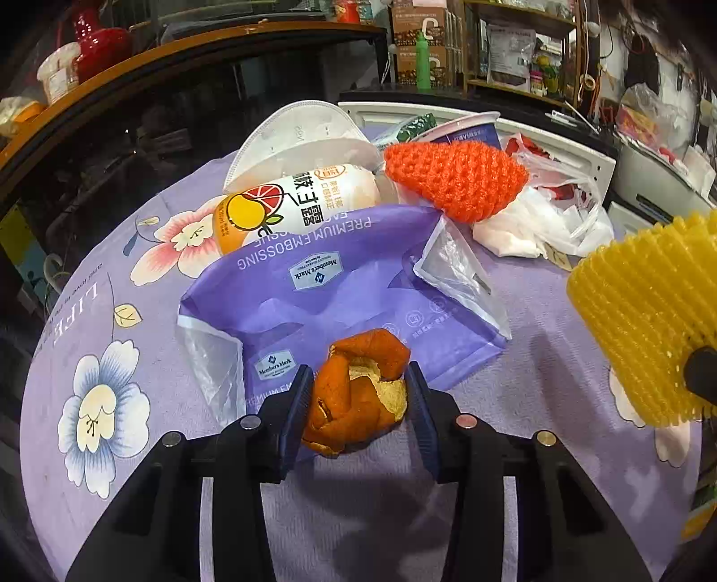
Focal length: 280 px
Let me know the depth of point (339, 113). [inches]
7.8 in
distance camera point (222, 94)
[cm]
118.6 cm
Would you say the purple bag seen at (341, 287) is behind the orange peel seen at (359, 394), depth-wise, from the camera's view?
yes
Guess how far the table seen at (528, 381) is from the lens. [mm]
124 mm
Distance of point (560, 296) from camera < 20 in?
yes
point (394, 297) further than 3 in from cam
yes
